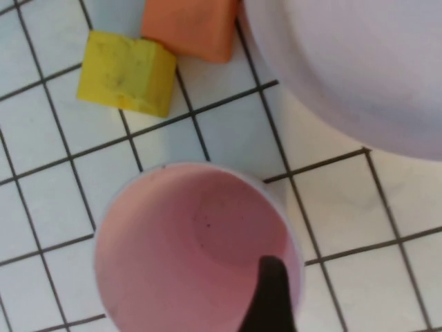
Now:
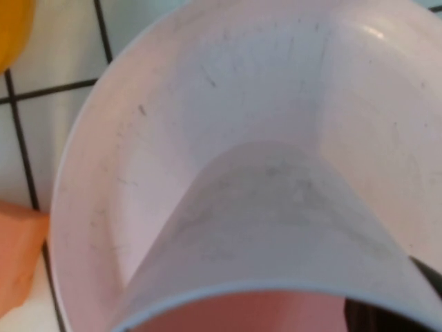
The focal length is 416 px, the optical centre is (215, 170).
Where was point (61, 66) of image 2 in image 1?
out of view
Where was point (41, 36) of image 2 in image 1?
out of view
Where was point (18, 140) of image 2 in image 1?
out of view
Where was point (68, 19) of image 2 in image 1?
out of view
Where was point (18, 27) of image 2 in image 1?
out of view
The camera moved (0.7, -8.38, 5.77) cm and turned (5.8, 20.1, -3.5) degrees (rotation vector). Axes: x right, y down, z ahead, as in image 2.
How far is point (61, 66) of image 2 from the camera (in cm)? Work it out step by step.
Match in image 1: out of view, so can't triangulate
Estimated depth ≈ 19.8 cm
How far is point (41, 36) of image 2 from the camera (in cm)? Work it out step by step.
Match in image 1: out of view, so can't triangulate
Estimated depth ≈ 19.9 cm
